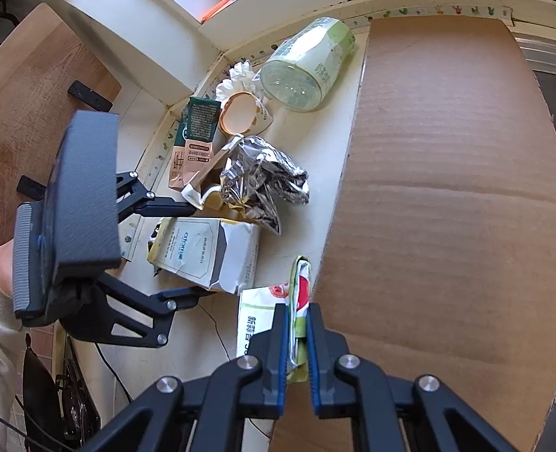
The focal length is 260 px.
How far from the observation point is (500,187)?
111 mm

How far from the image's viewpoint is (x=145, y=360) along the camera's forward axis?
0.259m

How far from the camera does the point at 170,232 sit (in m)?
0.226

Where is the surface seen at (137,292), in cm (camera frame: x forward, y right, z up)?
(15.7, -9.8, -4.4)

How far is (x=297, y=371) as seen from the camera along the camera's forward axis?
0.111 meters

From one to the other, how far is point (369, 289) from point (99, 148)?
0.542 ft

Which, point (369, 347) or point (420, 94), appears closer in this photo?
point (369, 347)

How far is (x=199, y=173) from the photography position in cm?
24.7

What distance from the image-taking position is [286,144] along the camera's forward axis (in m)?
0.241

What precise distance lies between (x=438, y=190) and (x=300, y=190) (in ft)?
0.305

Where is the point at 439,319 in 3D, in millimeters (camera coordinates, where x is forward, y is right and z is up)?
(110, 84, -48)

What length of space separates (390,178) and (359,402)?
0.453ft

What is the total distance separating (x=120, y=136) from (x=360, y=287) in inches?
16.51

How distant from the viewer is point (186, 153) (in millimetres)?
261

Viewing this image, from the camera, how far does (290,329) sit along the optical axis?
110 millimetres

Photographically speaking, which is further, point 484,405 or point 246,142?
point 246,142

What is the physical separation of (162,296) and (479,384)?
0.684ft

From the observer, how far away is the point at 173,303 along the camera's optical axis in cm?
17.6

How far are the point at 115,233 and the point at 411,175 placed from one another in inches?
6.54

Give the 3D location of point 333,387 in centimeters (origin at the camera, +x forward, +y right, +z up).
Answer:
(6.6, 1.6, -4.8)

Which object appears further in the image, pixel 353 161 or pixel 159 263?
pixel 159 263

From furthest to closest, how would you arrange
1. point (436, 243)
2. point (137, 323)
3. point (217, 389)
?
point (137, 323), point (436, 243), point (217, 389)

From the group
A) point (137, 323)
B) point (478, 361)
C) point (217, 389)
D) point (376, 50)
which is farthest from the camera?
point (376, 50)
